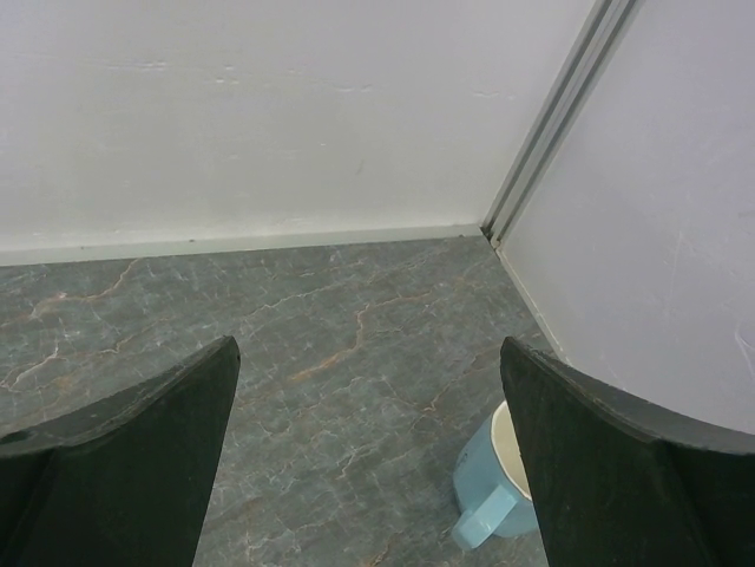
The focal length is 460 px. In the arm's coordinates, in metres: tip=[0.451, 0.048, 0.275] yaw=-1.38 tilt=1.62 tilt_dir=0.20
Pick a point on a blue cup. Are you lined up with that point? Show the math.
Blue cup: pixel (491, 487)
Where the gripper would land if it went straight down: (304, 554)
Error right in the picture ≈ 0.113 m
Error up in the picture ≈ 0.023 m
Picture right, in the arm's axes = (cos(yaw), sin(yaw)) = (cos(-1.38), sin(-1.38)) = (0.190, -0.982)
Picture up, in the arm's axes = (-sin(yaw), cos(yaw)) = (0.982, 0.190)
Move = error right × picture right + error up × picture up = 0.113 × (0.190, -0.982) + 0.023 × (0.982, 0.190) = (0.044, -0.107) m
Goal = tip + move = (0.451, 0.048) + (0.044, -0.107) = (0.495, -0.059) m
Distance to move = √(0.044² + (-0.107)²) = 0.116 m
Lined up (within 0.02 m)? 0.116 ≥ 0.02, so no
